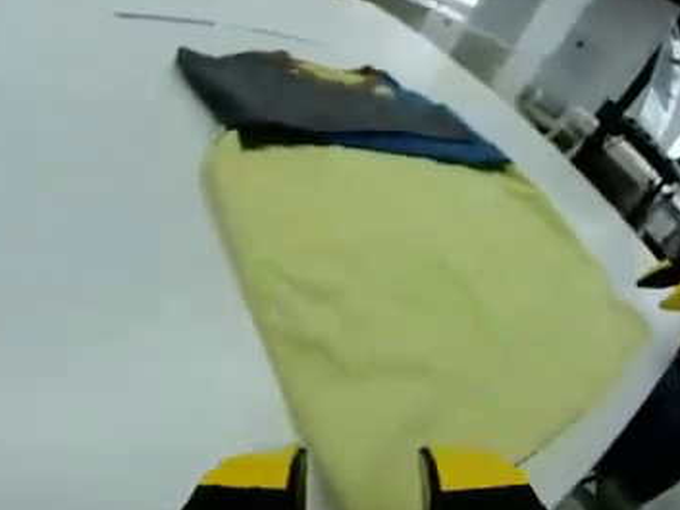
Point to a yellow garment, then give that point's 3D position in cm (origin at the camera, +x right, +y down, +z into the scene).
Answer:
[403, 305], at (3.4, 2.7, 22.0)

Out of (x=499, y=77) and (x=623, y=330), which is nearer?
(x=623, y=330)

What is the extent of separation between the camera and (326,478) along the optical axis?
5.40 inches

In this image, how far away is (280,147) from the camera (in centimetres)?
28.0

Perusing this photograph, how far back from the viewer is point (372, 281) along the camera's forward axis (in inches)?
8.78

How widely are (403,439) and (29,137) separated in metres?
0.273

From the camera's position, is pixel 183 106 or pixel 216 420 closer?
pixel 216 420

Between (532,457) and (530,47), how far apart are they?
13.875 feet

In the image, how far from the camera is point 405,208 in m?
0.290

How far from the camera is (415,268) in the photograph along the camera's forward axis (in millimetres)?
247

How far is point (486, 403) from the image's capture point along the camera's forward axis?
0.190 metres

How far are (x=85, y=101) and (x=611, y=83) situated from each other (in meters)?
4.782

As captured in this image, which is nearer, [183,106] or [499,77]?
[183,106]

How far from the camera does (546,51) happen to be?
344.1 cm

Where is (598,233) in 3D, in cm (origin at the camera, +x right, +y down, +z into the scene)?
(33.1, -3.2, 45.2)

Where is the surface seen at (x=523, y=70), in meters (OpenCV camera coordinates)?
(1.806, -1.893, 3.534)

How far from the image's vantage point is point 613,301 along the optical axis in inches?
13.12

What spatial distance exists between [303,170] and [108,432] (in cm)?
20.2
